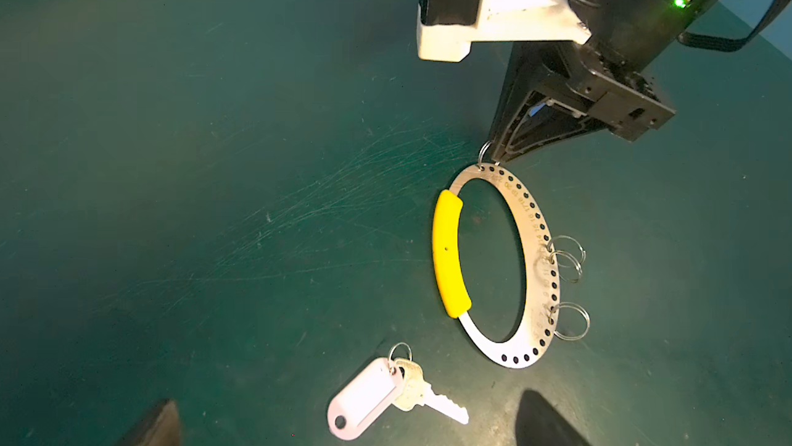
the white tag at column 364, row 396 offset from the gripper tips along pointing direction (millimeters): 97
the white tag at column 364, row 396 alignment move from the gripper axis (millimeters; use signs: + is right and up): [14, -123]
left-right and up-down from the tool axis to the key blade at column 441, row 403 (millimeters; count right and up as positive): [60, -134]
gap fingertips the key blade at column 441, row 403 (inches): 7
